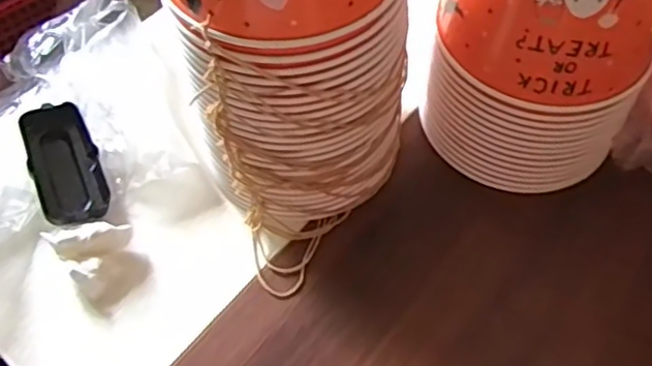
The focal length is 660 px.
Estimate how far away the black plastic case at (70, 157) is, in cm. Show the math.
Edge pixels: (47, 105), (82, 224)
Real size ≈ 10.1 cm
Size in pixels = √((82 - 47)² + (224 - 105)²) = 124 px
Distance = focal length × real size / size in pixels = 660 × 10.1 / 124 = 53.8 cm
